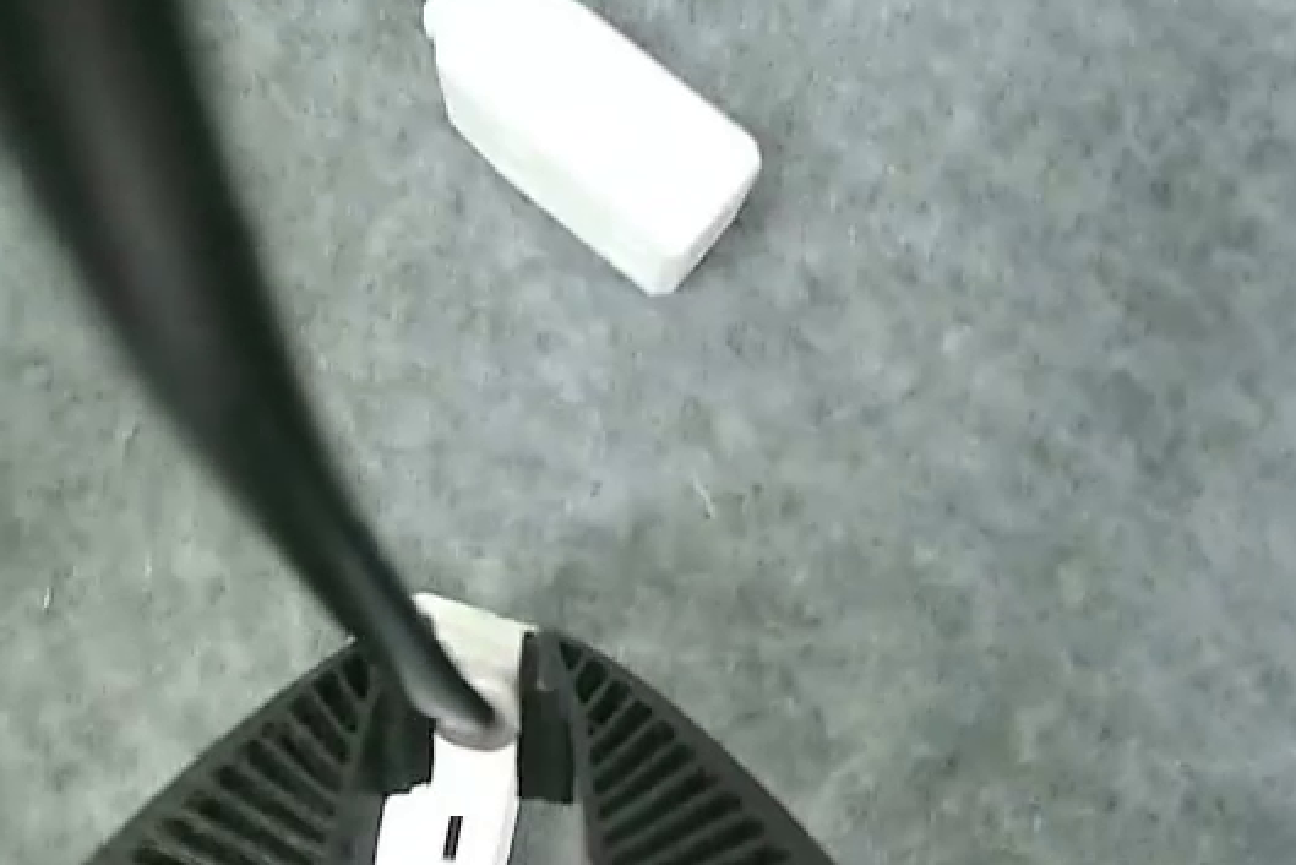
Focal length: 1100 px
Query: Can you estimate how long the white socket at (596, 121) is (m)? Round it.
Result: ~0.06 meters
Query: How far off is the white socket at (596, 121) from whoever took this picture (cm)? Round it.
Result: ~16 centimeters
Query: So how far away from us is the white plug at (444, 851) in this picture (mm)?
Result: ~163 millimeters
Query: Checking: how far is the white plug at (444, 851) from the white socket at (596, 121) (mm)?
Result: ~109 millimeters
